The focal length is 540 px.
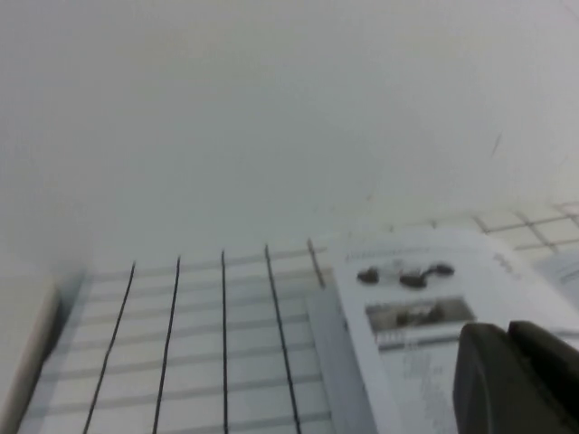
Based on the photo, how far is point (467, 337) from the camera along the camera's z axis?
4.23 inches

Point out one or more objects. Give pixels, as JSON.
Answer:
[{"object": "book", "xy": [424, 307]}]

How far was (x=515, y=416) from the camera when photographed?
0.249 ft

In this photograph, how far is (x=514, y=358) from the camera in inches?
3.65
